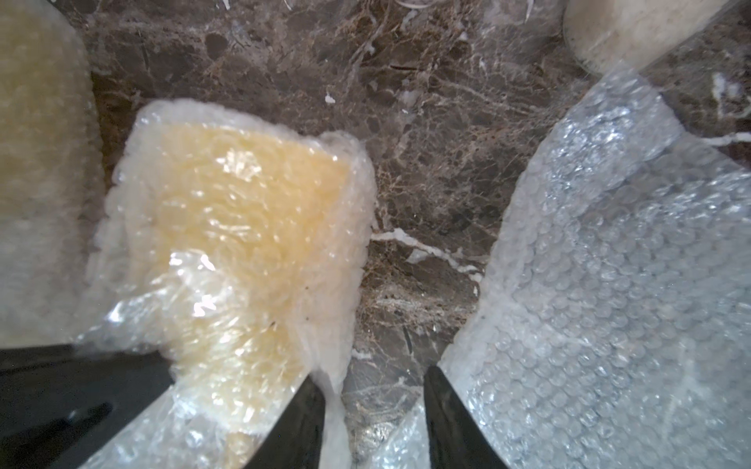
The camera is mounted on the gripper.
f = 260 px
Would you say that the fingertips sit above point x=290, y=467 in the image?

Yes.

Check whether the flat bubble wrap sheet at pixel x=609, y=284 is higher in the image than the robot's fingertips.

Yes.

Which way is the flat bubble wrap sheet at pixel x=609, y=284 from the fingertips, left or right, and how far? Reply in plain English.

I'd say 14 centimetres to the right.

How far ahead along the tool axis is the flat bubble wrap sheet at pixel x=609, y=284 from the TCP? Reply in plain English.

It's 6 centimetres.

